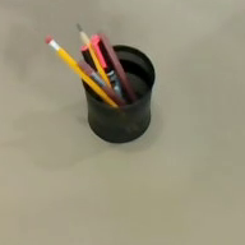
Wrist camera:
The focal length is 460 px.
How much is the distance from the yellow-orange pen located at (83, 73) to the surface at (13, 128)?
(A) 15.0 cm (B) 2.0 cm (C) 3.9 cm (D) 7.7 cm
A
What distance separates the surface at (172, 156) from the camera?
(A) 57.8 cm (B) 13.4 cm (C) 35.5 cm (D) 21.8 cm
A
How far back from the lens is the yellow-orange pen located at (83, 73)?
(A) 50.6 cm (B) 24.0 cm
A
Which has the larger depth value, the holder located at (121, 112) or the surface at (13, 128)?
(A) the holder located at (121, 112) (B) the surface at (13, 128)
B
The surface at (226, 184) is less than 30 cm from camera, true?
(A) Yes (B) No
B
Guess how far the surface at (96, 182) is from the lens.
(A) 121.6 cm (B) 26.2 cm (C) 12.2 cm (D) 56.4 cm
D
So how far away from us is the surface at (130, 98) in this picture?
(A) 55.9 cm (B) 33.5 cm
A
